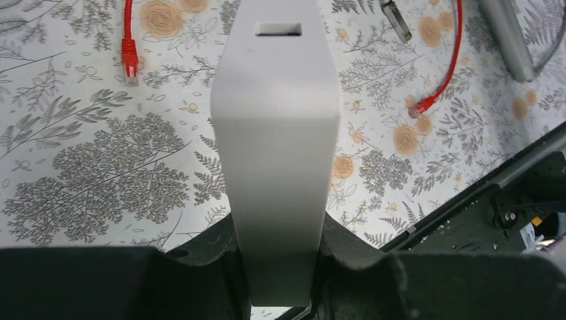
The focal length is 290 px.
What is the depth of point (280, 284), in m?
0.099
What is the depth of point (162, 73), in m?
0.284
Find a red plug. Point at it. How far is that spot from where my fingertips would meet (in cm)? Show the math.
Where the fingertips would meet: pixel (280, 199), depth ≈ 14.9 cm
Red plug: pixel (130, 61), depth ≈ 26.5 cm
Forward = object depth - fingertip depth = 26.5 - 14.9 = 11.6 cm
Right of the fingertips ≈ -14.1 cm
Down from the fingertips ≈ -11.3 cm
Distance = √(forward² + right² + down²) = √(11.6² + (-14.1)² + (-11.3)²) = 21.5 cm
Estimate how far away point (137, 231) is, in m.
0.267
